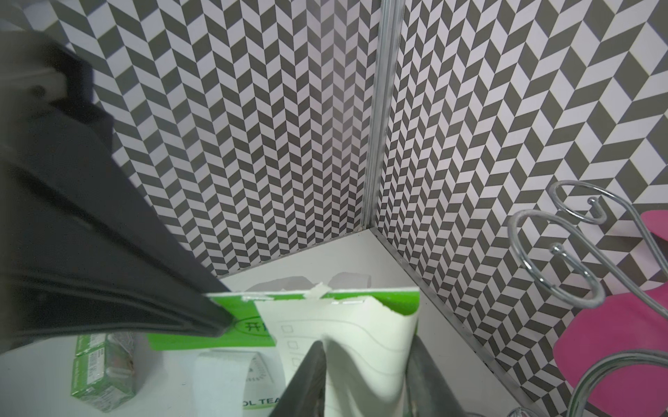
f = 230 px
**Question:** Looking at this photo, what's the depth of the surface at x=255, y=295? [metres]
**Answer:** approx. 0.090 m

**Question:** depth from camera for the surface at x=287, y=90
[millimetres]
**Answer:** approx. 426 mm

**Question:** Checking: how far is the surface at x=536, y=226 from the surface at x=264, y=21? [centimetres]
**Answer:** approx. 50.1 cm

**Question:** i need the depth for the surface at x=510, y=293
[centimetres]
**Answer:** approx. 39.2 cm

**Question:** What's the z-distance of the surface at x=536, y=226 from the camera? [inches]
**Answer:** approx. 13.4 in

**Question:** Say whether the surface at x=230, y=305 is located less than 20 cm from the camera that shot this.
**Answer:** yep

